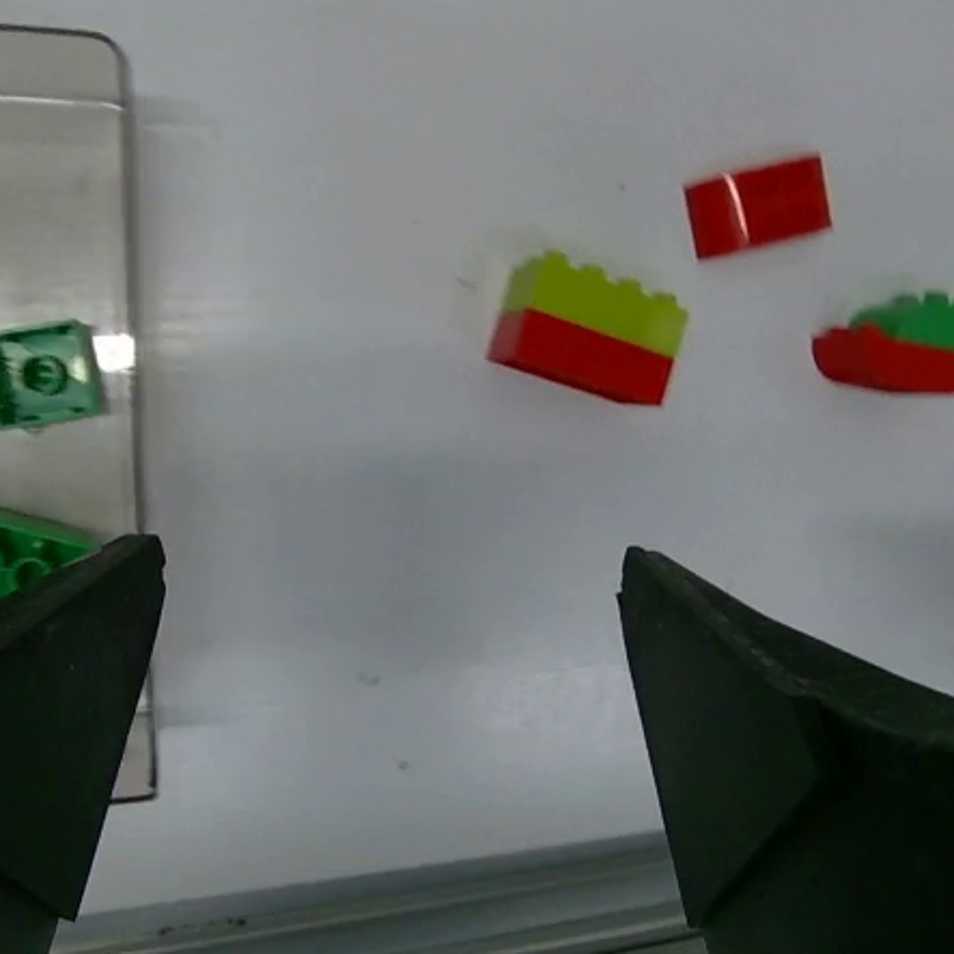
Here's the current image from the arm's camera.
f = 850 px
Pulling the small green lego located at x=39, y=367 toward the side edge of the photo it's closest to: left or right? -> left
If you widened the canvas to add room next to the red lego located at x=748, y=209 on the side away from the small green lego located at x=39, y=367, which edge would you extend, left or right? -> right
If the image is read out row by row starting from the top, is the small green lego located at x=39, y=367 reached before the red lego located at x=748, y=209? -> no
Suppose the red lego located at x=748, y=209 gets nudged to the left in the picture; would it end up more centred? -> yes
